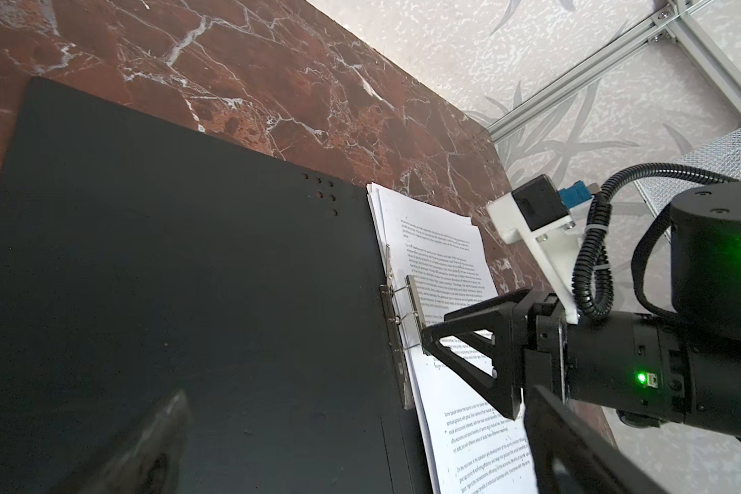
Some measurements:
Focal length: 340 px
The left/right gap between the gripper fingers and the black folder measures 107 millimetres left.
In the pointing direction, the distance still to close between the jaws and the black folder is 114 millimetres.
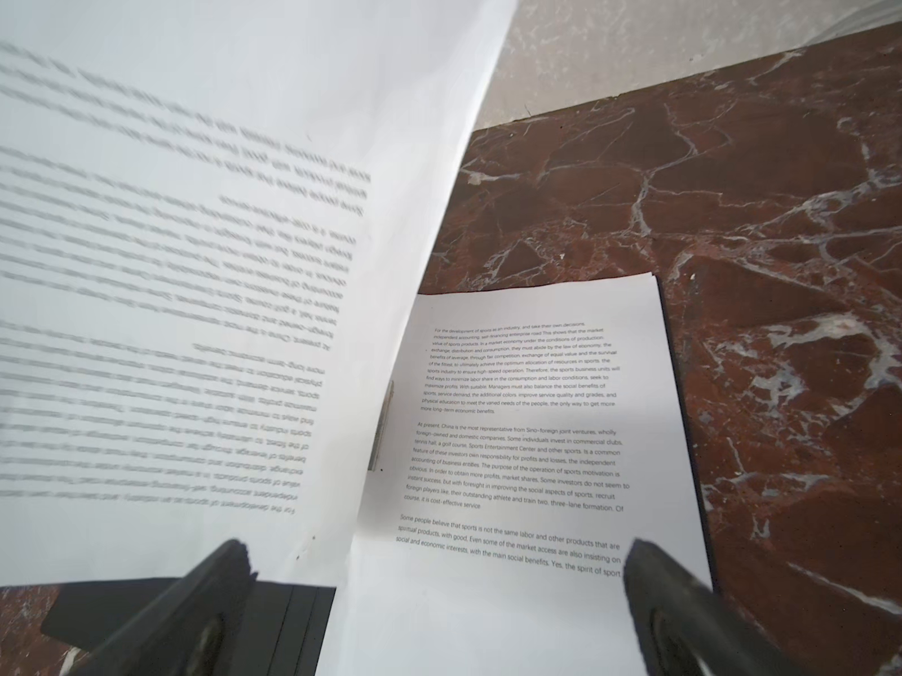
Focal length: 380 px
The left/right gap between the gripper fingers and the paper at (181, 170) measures 86 millimetres left.
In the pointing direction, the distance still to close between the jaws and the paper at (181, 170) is 85 millimetres.
